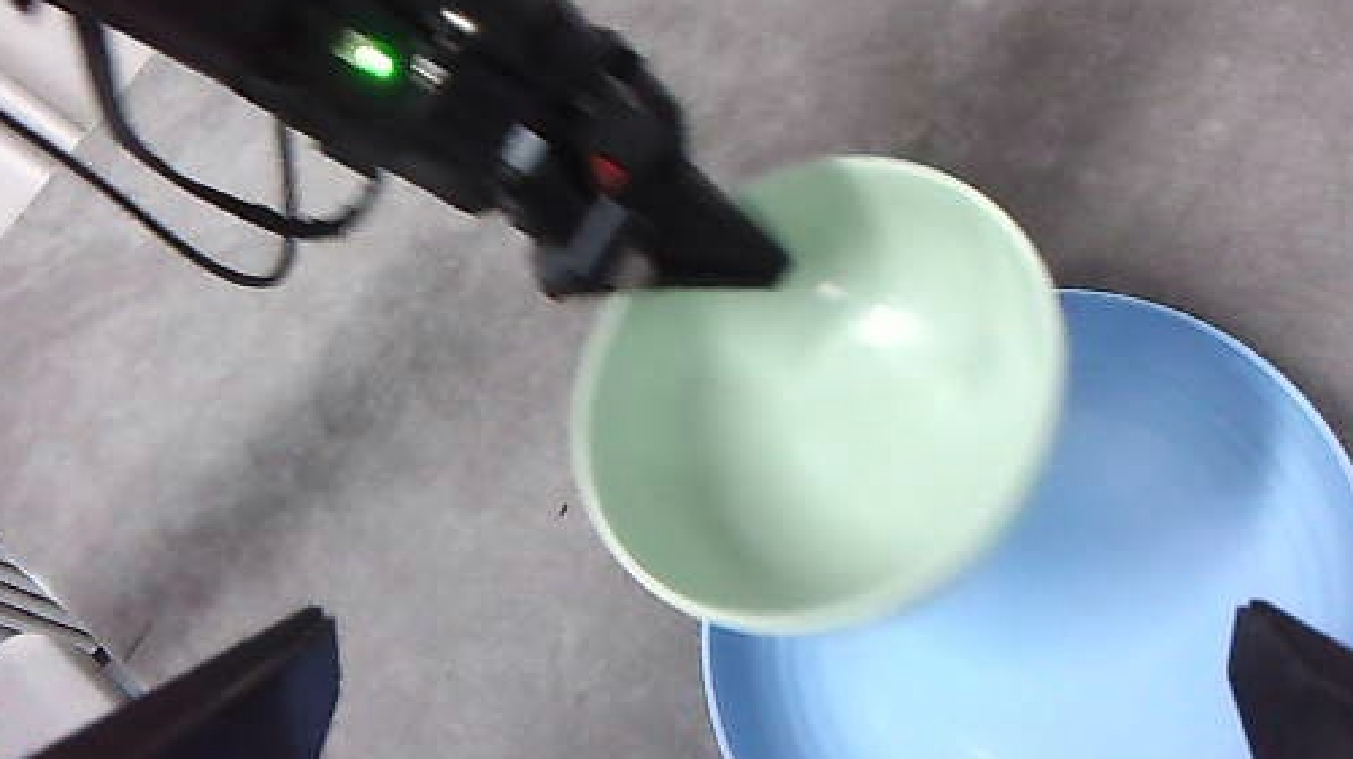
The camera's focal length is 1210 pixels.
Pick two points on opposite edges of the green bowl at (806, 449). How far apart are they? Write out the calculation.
Real size: about 14.2 cm
Edges: (628, 567), (1023, 236)
Apparent size = sqrt((1023 - 628)^2 + (567 - 236)^2) = 515 px
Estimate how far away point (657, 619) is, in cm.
42.6
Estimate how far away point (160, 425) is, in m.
0.592
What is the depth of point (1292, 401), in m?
0.347
